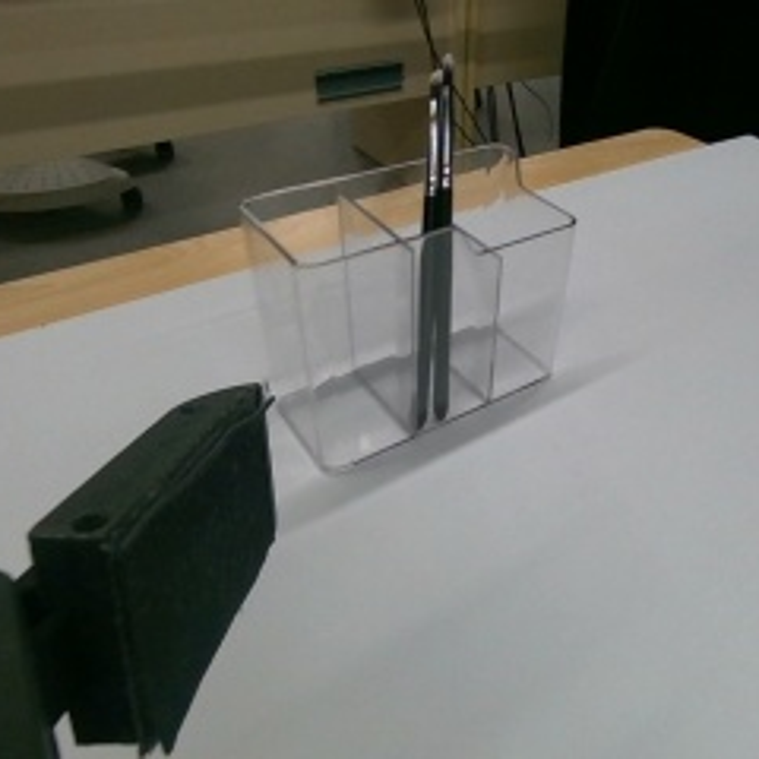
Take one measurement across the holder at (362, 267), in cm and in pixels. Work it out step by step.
Real span: about 13.1 cm
Edges: (266, 339), (566, 274)
Span in pixels = sqrt((566 - 266)^2 + (339 - 274)^2) = 307 px
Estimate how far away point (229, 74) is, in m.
1.352
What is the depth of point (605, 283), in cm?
42.4
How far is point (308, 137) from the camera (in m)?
2.248
